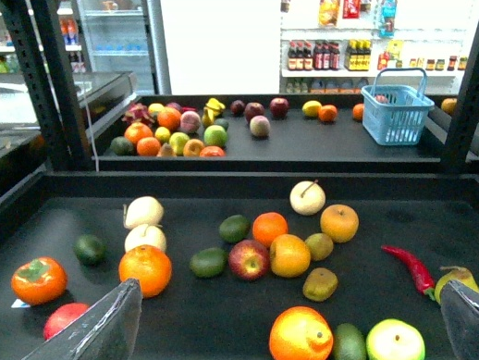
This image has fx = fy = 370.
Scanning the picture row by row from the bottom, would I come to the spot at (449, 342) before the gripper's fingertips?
Yes.
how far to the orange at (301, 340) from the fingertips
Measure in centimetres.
Roughly 44.7 cm.
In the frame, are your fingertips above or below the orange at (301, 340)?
Above.
